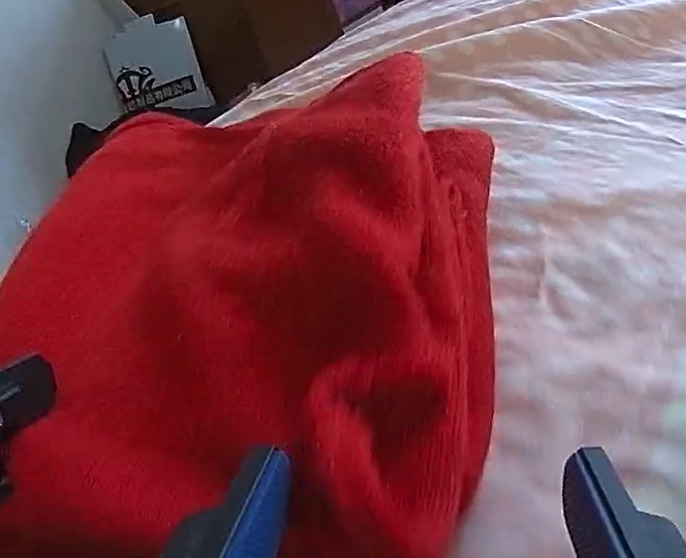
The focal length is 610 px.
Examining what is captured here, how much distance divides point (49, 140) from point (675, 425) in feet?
6.201

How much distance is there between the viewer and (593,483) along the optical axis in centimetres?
9.1

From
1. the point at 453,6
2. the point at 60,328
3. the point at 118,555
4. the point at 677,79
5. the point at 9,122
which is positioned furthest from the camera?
the point at 9,122

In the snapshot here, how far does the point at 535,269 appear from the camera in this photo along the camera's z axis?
18.2 cm

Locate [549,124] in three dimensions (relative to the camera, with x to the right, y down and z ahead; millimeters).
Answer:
(87, -67, 249)

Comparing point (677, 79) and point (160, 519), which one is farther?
point (677, 79)

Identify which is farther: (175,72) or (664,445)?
(175,72)

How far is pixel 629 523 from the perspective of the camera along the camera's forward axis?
7.9cm

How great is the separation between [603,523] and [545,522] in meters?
0.040

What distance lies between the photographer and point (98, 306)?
18.8cm

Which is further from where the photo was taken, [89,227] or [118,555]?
[89,227]

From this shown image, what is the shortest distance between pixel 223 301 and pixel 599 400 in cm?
9.5

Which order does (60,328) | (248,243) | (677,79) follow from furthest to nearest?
(677,79) → (60,328) → (248,243)

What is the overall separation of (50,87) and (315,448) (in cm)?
187.8

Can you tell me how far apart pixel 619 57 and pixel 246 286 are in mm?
252

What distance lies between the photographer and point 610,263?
0.566 feet

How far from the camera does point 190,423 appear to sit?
0.136 meters

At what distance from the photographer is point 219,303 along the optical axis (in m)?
0.150

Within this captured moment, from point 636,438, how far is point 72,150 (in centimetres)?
186.2

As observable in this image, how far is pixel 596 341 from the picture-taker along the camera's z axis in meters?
0.151

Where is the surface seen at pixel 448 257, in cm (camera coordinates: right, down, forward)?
(2.6, -0.5, 14.8)

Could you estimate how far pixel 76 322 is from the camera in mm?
185

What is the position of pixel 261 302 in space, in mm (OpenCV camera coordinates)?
(-19, 6, 147)
